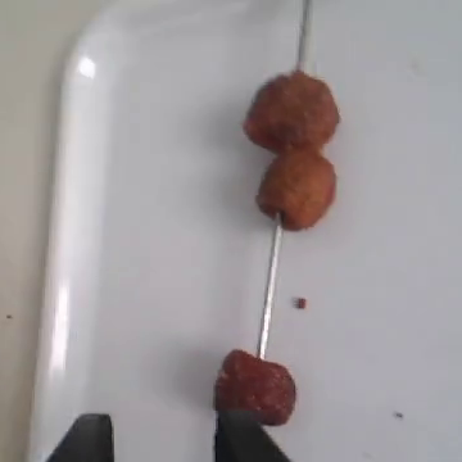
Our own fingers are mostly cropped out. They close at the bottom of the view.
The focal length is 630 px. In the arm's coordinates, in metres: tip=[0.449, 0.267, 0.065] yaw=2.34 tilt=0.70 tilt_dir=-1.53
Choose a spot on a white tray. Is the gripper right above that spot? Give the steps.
White tray: pixel (433, 275)
Where the gripper would land: (308, 416)
Gap right in the picture ~ 0.036 m
Gap up in the picture ~ 0.042 m
Picture right, in the arm's axes = (cos(yaw), sin(yaw)) = (cos(2.34), sin(2.34)) = (-0.696, 0.718)
Picture up, in the arm's axes = (-sin(yaw), cos(yaw)) = (-0.718, -0.696)
Move = gap right * picture right + gap up * picture up = 0.036 * (-0.696, 0.718) + 0.042 * (-0.718, -0.696) = (-0.055, -0.003) m
Target = tip + move = (0.449, 0.267) + (-0.055, -0.003) = (0.394, 0.264) m
Length of the move = sqrt((-0.055)**2 + (-0.003)**2) = 0.055 m
Lined up (within 0.02 m)? 0.055 >= 0.02, so no
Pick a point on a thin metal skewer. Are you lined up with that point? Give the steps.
Thin metal skewer: pixel (270, 295)
Where the gripper would land: (308, 416)
Gap right in the picture ~ -0.012 m
Gap up in the picture ~ 0.037 m
Picture right, in the arm's axes = (cos(yaw), sin(yaw)) = (cos(2.34), sin(2.34)) = (-0.696, 0.718)
Picture up, in the arm's axes = (-sin(yaw), cos(yaw)) = (-0.718, -0.696)
Move = gap right * picture right + gap up * picture up = -0.012 * (-0.696, 0.718) + 0.037 * (-0.718, -0.696) = (-0.018, -0.034) m
Target = tip + move = (0.449, 0.267) + (-0.018, -0.034) = (0.431, 0.233) m
Length of the move = sqrt((-0.018)**2 + (-0.034)**2) = 0.038 m
Lined up (within 0.02 m)? 0.038 >= 0.02, so no
